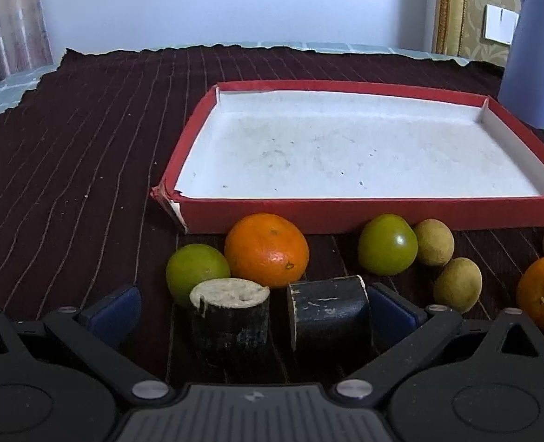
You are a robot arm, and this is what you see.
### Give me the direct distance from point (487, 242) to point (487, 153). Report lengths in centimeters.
13.4 centimeters

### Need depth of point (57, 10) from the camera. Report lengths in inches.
32.6 inches

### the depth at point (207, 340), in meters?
0.131 meters

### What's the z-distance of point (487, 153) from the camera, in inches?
11.5 inches

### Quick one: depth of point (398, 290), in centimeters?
18.2 centimeters

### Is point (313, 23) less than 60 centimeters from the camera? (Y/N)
N

